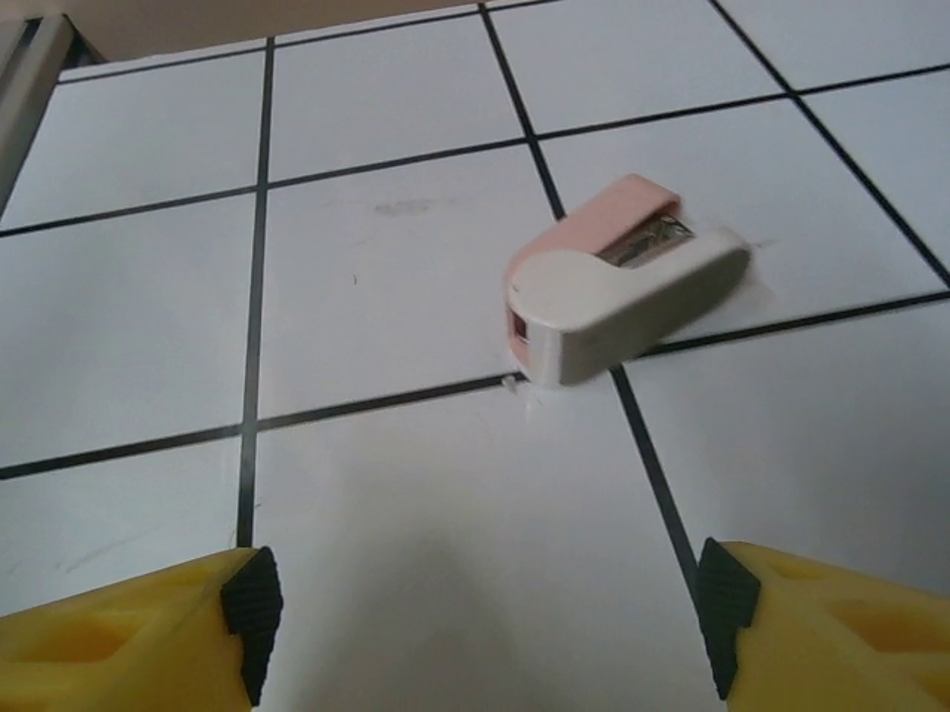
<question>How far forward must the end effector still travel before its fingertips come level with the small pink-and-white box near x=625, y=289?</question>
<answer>6.5 cm.</answer>
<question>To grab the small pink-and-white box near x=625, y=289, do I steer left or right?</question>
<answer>Right.</answer>
